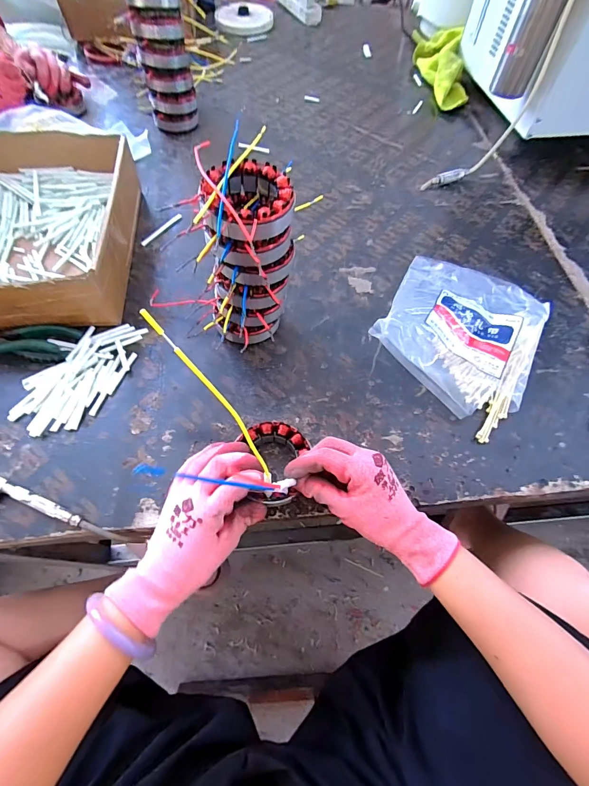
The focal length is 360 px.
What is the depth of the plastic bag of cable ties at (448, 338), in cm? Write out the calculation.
Endpoints: (376, 320), (519, 409)
Physical size ≈ 22.2 cm
Apparent size = √((519 − 376)² + (409 − 320)²) = 168 px
Depth = focal length × physical size ÷ apparent size = 360 × 22.2 ÷ 168 = 47.6 cm
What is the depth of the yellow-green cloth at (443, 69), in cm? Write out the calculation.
Endpoints: (439, 30), (444, 112)
Physical size ≈ 19.8 cm
Apparent size = √((444 − 439)² + (112 − 30)²) = 82 px
Depth = focal length × physical size ÷ apparent size = 360 × 19.8 ÷ 82 = 86.9 cm
